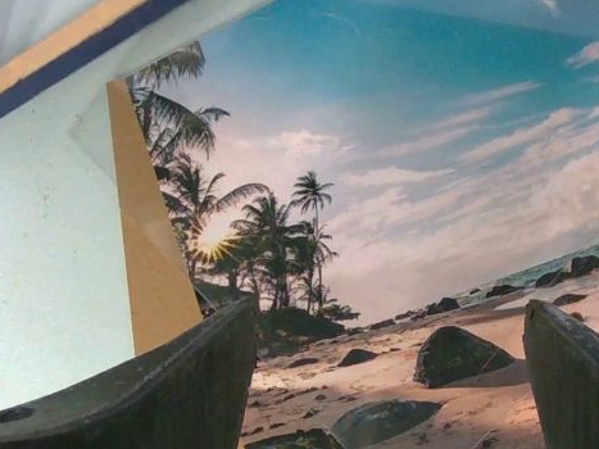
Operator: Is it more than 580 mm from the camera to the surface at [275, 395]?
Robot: Nope
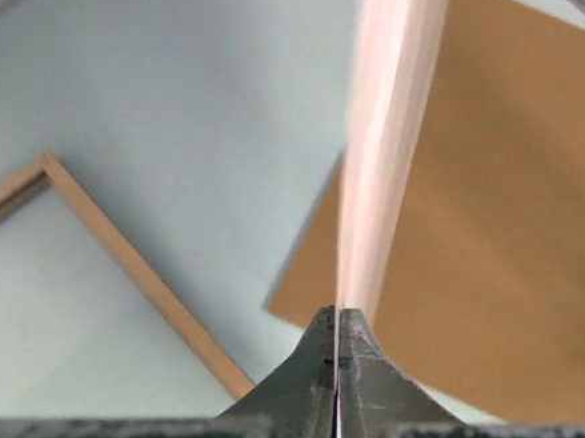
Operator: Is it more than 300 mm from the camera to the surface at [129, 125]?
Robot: Yep
